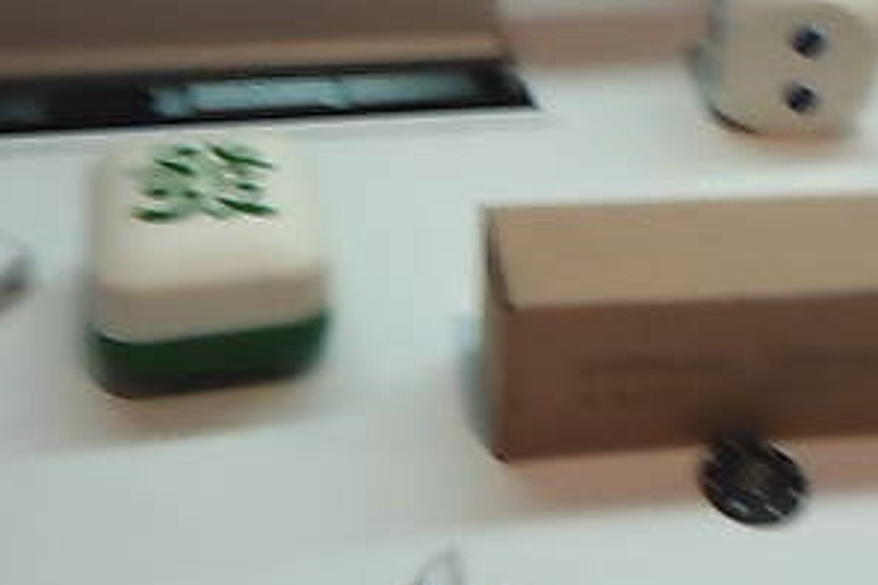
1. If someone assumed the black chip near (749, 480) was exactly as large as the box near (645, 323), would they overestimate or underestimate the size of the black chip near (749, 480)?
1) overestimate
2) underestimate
1) overestimate
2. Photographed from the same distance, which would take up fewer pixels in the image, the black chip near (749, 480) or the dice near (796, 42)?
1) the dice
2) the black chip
2) the black chip
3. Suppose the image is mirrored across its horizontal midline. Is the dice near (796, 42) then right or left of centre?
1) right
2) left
1) right
